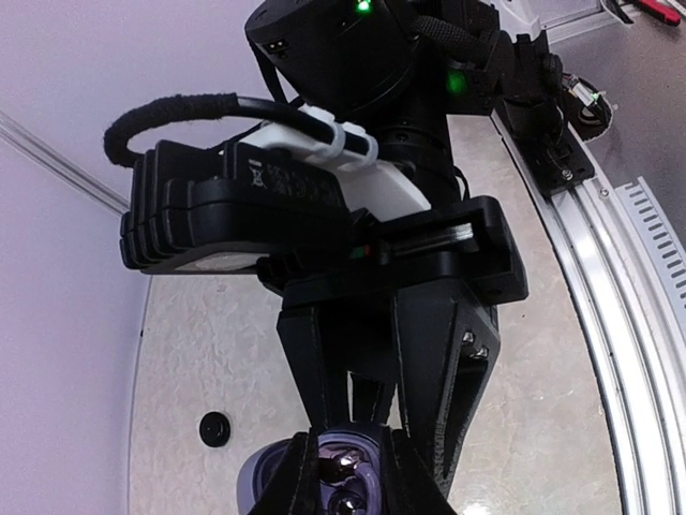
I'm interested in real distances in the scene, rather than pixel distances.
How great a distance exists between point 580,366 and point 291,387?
0.319 meters

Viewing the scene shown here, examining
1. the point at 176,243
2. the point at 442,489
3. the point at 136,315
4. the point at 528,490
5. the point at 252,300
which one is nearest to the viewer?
the point at 176,243

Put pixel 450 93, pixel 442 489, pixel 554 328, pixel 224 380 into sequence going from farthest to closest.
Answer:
pixel 224 380 → pixel 554 328 → pixel 450 93 → pixel 442 489

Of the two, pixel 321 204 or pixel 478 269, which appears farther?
pixel 478 269

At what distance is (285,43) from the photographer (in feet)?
0.424

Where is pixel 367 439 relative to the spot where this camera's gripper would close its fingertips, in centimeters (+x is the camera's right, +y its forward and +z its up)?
(0.5, 0.3, 0.0)

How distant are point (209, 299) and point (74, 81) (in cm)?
45.9

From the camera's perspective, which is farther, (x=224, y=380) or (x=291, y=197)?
(x=224, y=380)

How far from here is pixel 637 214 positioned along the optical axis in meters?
0.303

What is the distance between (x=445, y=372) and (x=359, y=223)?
57mm

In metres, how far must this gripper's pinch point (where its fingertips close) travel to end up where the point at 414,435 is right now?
0.023

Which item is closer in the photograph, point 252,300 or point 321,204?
point 321,204

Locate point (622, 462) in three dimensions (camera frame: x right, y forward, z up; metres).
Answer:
(0.233, 0.224, -0.171)

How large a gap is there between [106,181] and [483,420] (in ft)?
2.646

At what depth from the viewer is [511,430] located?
0.956 feet

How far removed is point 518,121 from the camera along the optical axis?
0.377 metres

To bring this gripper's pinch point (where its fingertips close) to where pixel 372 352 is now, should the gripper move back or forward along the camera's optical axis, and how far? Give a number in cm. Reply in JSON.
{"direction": "forward", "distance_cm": 5.3}

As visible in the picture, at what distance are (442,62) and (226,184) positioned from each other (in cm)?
14.9

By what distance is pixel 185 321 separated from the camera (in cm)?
60.6

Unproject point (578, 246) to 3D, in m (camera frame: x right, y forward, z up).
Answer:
(0.234, 0.330, 0.012)

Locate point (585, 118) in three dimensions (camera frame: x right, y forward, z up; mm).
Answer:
(297, 379, 171)

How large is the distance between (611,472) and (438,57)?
0.335 m

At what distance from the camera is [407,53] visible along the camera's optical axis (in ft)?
0.493

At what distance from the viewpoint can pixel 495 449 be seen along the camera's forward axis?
11.45 inches

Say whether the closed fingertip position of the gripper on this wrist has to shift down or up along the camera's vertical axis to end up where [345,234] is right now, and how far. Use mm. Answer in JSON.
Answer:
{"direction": "up", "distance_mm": 57}

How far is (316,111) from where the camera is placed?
3.51 inches

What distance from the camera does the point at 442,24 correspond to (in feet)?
0.499
